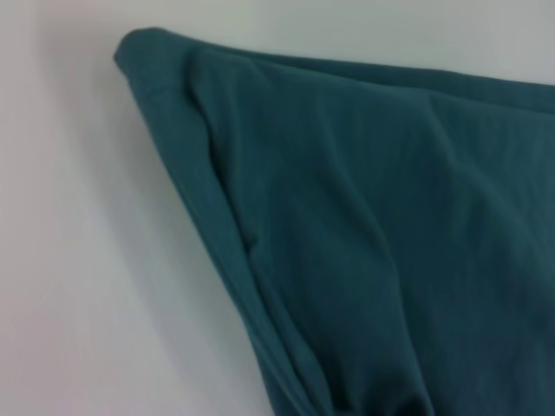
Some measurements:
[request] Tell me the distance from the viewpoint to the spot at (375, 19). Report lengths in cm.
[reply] It's about 30.2 centimeters away.
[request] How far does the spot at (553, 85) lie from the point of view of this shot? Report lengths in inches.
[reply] Roughly 13.8 inches.
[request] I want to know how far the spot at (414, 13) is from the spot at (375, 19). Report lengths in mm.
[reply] Just about 30 millimeters.
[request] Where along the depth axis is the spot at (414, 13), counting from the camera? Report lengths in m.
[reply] I'd estimate 0.315 meters.
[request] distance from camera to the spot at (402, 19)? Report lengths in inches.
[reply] About 12.2 inches from the camera.
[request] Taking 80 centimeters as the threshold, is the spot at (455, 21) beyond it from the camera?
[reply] No
